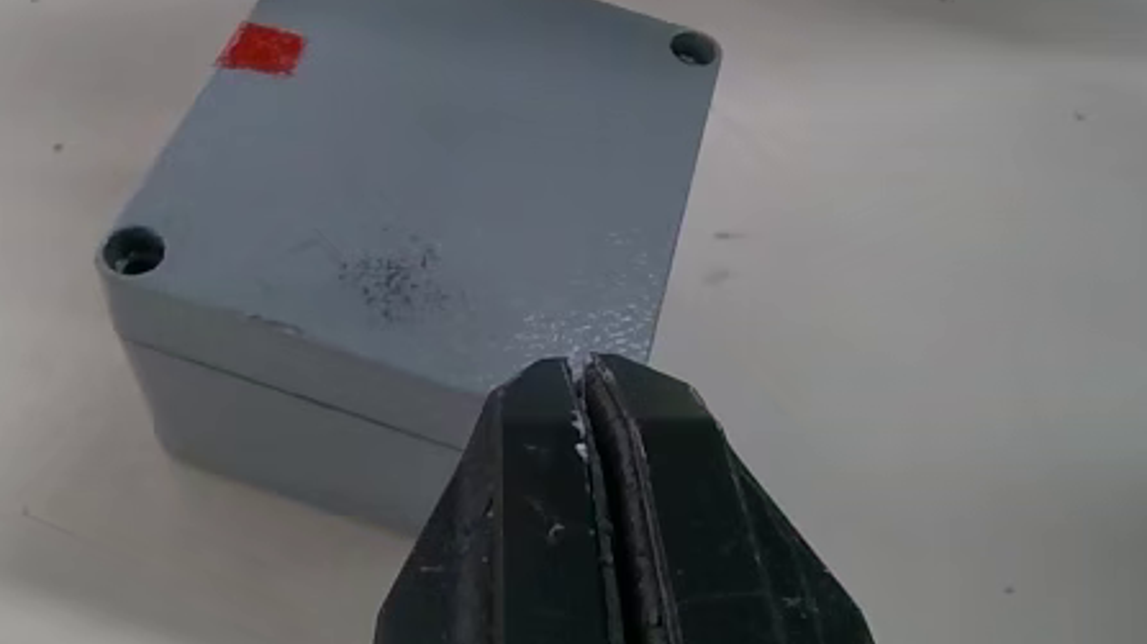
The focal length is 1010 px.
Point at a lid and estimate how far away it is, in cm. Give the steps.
Position in the image: (406, 183)
Opposite edges: (188, 120), (669, 267)
Size in the image = √((669 - 188)² + (267 - 120)²) = 503 px
Actual size ≈ 6.6 cm
Distance from the camera = focal length · actual size / size in the image = 1010 · 6.6 / 503 = 13.3 cm
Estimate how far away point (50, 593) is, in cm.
14.3
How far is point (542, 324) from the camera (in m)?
0.119
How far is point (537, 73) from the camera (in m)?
0.144
